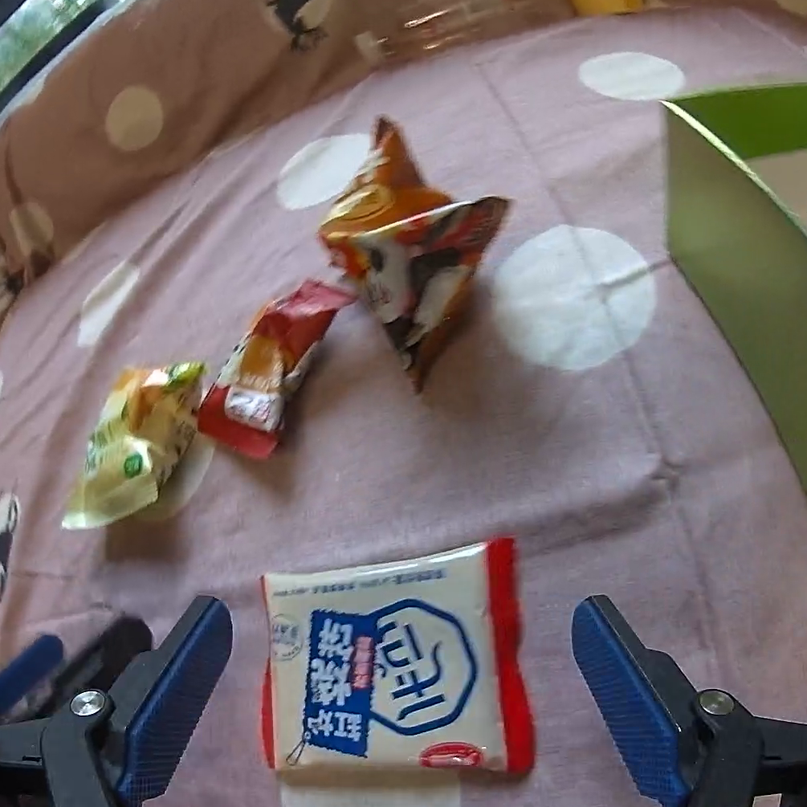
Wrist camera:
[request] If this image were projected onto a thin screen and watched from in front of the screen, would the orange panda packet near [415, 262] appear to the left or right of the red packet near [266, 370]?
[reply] right
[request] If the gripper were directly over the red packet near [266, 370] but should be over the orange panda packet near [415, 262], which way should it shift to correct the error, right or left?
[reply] right
